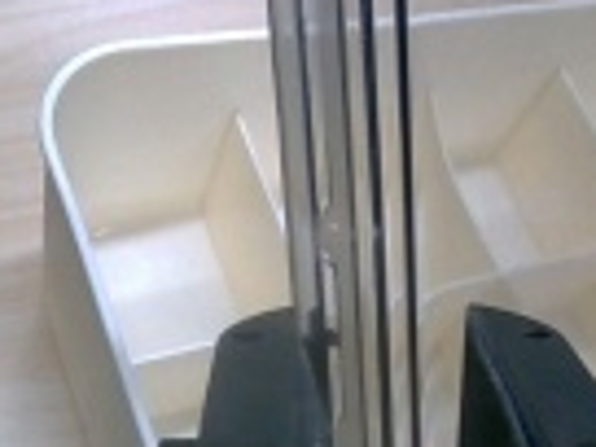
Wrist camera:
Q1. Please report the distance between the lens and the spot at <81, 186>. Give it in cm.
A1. The camera is 26cm from the spot at <81, 186>.

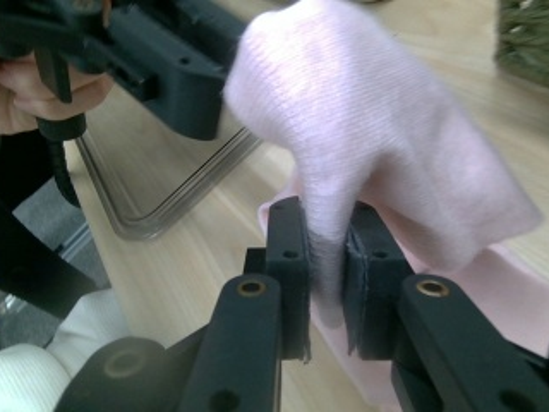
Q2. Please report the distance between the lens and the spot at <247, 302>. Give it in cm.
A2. The camera is 6cm from the spot at <247, 302>.

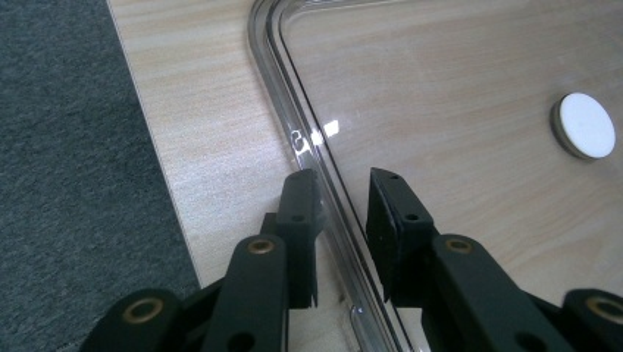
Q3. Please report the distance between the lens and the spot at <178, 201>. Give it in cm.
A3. The camera is 10cm from the spot at <178, 201>.

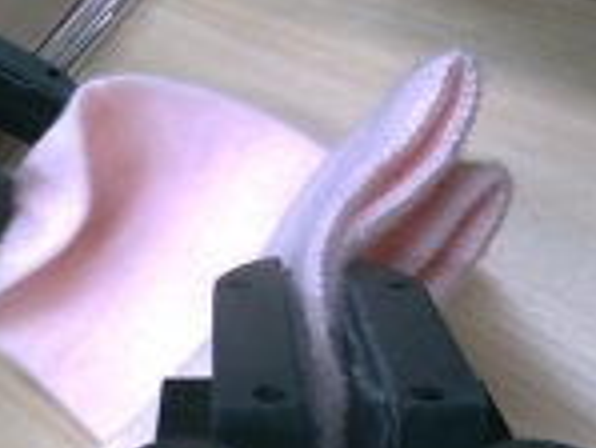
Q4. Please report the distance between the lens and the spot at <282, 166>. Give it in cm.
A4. The camera is 19cm from the spot at <282, 166>.

